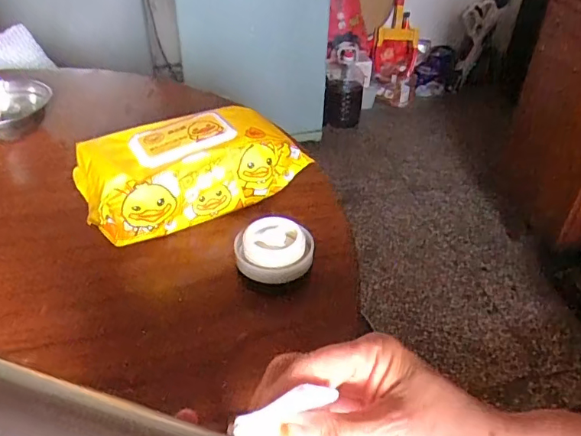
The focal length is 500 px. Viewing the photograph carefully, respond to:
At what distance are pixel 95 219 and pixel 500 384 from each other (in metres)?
1.112

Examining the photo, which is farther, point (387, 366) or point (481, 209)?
point (481, 209)

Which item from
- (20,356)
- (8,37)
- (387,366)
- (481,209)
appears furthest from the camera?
(481,209)

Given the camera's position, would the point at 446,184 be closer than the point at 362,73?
Yes

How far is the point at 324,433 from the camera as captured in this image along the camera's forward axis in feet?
0.770

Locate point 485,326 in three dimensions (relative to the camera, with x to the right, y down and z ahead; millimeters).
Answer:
(531, 295, 1355)

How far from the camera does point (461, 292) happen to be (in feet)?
4.781

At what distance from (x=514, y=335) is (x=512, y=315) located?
7.4 cm

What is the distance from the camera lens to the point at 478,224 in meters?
1.703

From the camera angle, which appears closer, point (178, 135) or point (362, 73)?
point (178, 135)

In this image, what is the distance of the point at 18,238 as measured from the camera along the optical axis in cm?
46.7

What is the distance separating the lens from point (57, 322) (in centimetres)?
39.1

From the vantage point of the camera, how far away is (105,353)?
1.220 feet

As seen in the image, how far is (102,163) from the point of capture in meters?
0.456

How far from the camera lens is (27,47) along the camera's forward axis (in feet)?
3.312

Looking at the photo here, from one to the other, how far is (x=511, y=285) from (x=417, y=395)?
138.6 cm

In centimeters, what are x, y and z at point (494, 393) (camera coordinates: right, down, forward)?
(49.2, 42.2, 119.5)

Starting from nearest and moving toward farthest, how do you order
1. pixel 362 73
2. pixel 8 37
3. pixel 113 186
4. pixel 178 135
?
1. pixel 113 186
2. pixel 178 135
3. pixel 8 37
4. pixel 362 73

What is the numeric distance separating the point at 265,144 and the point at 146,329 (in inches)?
7.94

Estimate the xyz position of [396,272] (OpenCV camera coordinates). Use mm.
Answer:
(324, 167, 1520)

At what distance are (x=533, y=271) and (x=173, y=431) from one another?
1.533m

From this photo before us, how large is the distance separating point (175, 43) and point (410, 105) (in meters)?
1.134

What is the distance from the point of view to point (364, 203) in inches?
71.35
